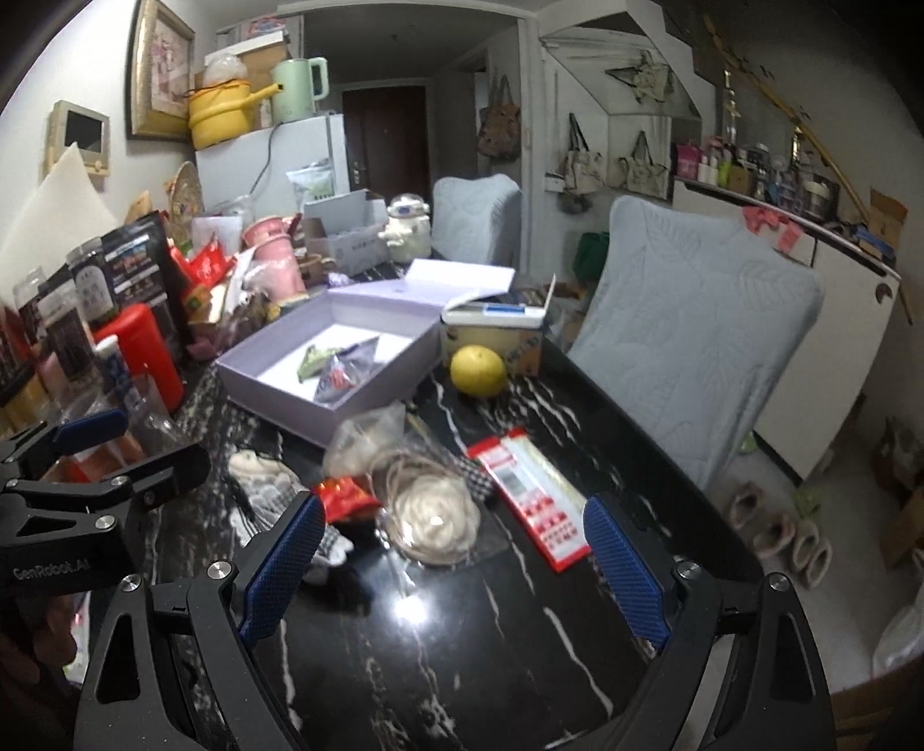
The red-and-white flat pack: which way does the red packet have to move to get there, right or left?
[A] left [B] right
B
Is the yellow fruit at (x=478, y=370) too wide to fit in a gripper that opens to 5 inches?
[A] Yes [B] No
B
Considering only the image's vertical axis, to reach the yellow fruit at (x=478, y=370), which way does the red packet need to move?
[A] up [B] down
A
